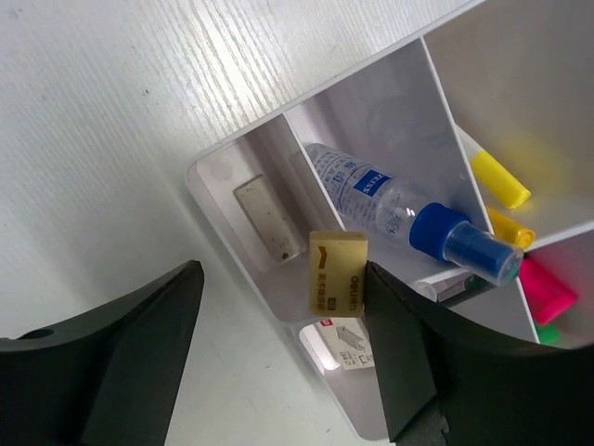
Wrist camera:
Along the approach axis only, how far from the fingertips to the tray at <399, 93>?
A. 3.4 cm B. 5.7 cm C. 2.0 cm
B
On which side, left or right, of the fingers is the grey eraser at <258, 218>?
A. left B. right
A
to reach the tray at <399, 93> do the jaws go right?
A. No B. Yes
B
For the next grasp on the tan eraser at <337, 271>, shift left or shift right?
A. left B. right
B
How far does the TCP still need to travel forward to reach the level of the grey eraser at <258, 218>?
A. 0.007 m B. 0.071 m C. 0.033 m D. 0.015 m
B
